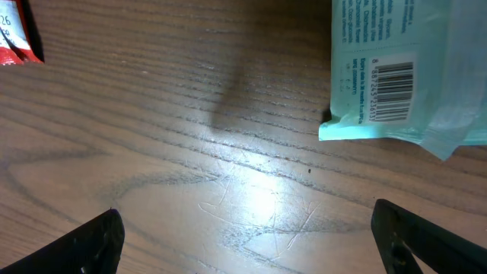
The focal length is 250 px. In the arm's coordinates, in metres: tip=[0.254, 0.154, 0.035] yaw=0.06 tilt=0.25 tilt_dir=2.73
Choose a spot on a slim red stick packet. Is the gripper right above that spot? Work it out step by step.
Slim red stick packet: pixel (16, 49)
Where the gripper would land: (260, 171)
Gap right in the picture ~ -0.142 m
Gap up in the picture ~ 0.065 m
Picture right, in the arm's axes = (cos(yaw), sin(yaw)) = (cos(0.06), sin(0.06)) = (0.998, 0.060)
Picture up, in the arm's axes = (-sin(yaw), cos(yaw)) = (-0.060, 0.998)
Move = gap right * picture right + gap up * picture up = -0.142 * (0.998, 0.060) + 0.065 * (-0.060, 0.998) = (-0.146, 0.056) m
New position = tip + move = (0.254, 0.154) + (-0.146, 0.056) = (0.108, 0.210) m
Distance to move = sqrt((-0.146)**2 + 0.056**2) = 0.156 m
Lined up (within 0.02 m)? 0.156 >= 0.02, so no
